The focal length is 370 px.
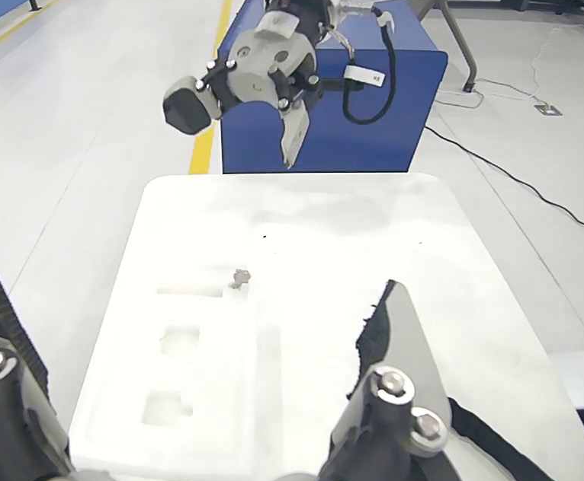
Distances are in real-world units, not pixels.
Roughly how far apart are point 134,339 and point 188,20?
12.794 feet

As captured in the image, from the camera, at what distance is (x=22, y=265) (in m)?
1.247

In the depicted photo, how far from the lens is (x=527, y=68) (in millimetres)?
2973

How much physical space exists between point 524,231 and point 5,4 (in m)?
5.087

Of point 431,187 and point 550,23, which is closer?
point 431,187

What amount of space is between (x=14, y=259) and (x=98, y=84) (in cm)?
175.8

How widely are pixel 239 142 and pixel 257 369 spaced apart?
0.522 meters

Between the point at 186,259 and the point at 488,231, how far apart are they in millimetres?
1465

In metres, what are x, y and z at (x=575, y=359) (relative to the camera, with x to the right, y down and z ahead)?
(0.578, 0.245, 0.854)

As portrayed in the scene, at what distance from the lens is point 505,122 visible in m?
2.361

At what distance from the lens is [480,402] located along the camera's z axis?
1.558ft

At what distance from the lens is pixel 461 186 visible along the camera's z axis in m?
1.893

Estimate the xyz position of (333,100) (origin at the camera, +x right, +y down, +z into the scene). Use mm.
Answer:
(77, -266, 751)

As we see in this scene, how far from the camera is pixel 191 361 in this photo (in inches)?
17.09

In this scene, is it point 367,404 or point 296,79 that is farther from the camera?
point 296,79

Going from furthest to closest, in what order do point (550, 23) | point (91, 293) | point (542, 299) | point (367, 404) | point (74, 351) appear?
point (550, 23), point (542, 299), point (91, 293), point (74, 351), point (367, 404)

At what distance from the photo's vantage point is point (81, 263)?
1292 mm

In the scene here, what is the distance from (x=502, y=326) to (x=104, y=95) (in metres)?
2.629

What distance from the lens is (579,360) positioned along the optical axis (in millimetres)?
852

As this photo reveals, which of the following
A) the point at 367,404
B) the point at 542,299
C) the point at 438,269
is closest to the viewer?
the point at 367,404

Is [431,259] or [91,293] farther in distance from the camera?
[91,293]

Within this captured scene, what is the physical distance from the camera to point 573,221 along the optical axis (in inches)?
69.59

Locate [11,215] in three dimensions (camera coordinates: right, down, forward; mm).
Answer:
(-1284, -129, 1444)
